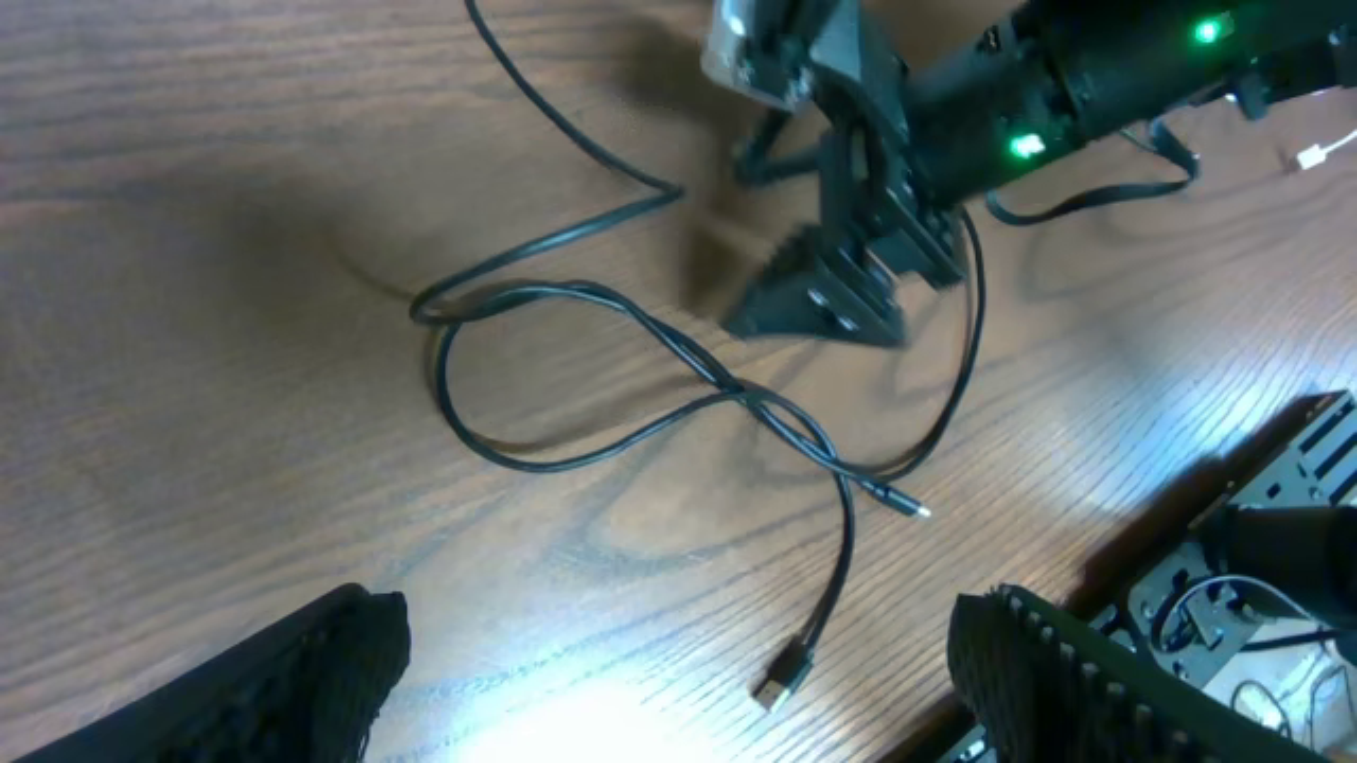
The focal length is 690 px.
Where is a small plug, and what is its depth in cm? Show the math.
Pixel: (789, 668)
Endpoints: (761, 704), (806, 648)
Size in the image = sqrt((806 - 761)**2 + (704 - 648)**2) = 72 px
Actual size ~ 3.4 cm
Distance = focal length * actual size / size in the image = 690 * 3.4 / 72 = 32.6 cm
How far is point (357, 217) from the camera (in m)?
0.315
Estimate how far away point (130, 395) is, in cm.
26.9
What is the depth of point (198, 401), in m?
0.277
